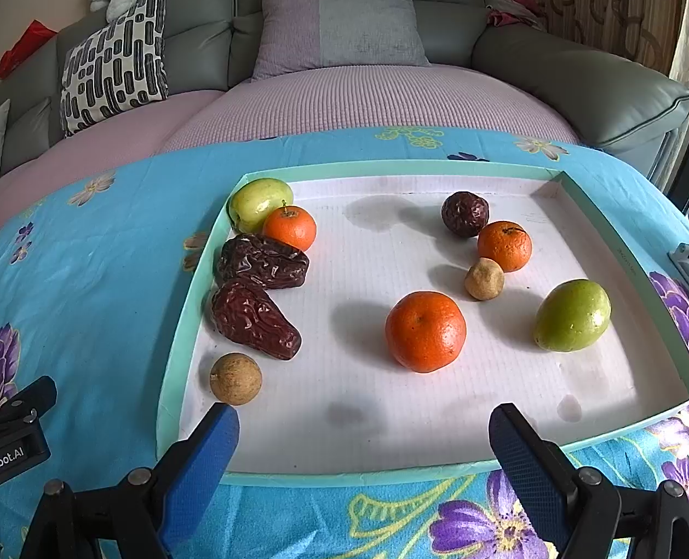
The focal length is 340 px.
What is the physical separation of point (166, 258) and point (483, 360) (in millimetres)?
243

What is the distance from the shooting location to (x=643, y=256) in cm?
21.3

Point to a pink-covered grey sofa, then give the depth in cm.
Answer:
(352,92), 49.5 cm

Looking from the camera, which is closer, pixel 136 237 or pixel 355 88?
pixel 136 237

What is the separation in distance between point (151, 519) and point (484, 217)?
238 mm

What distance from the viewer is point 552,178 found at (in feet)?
0.857

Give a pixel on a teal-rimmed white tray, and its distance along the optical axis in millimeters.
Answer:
(402,167), 266 millimeters

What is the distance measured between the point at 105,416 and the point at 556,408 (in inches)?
10.10

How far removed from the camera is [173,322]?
0.199 meters

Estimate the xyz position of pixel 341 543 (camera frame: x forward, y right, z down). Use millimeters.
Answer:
(108, -3, 109)

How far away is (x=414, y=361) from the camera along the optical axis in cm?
14.9

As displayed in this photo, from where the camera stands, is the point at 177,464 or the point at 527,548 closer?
the point at 177,464

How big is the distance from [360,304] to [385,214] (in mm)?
91

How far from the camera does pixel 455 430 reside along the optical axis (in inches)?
5.53

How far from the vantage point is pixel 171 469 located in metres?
0.064

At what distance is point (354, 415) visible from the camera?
150 millimetres

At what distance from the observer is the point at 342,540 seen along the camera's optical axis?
0.110 meters

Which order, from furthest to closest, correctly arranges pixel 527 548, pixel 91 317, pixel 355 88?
pixel 355 88
pixel 91 317
pixel 527 548

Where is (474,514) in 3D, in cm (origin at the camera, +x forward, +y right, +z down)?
(11.2, 5.6, 10.1)
